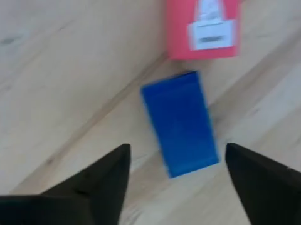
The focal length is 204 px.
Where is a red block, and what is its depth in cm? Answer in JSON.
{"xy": [202, 28], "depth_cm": 9.5}
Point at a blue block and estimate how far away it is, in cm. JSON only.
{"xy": [180, 124], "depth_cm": 12.3}
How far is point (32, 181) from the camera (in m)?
0.143
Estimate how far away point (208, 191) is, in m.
0.164
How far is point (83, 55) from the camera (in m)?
0.124
